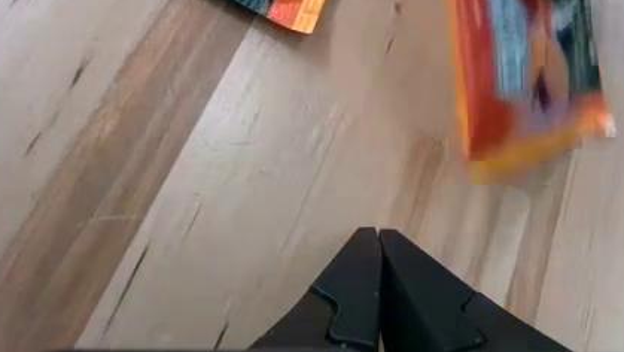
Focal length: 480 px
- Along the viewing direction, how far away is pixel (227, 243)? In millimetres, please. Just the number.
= 87
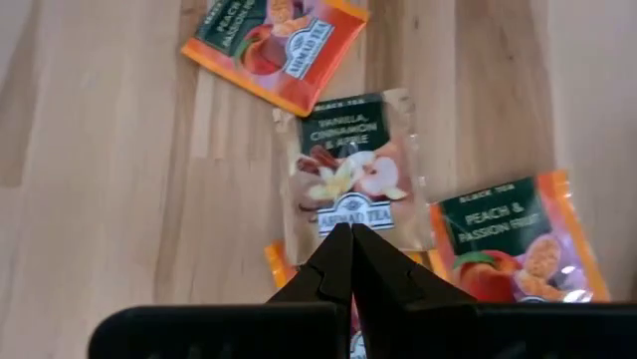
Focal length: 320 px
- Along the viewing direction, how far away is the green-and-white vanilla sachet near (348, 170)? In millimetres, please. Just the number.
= 149
